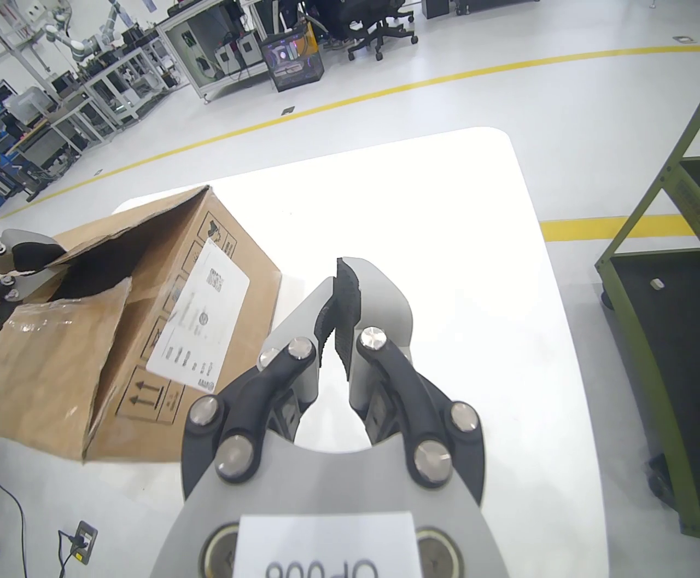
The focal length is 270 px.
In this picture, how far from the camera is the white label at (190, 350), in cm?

22.0cm.

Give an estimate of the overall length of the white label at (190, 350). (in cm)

12.1cm.

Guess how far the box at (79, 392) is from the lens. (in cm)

15.9cm.

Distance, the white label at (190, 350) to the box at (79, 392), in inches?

3.0in.

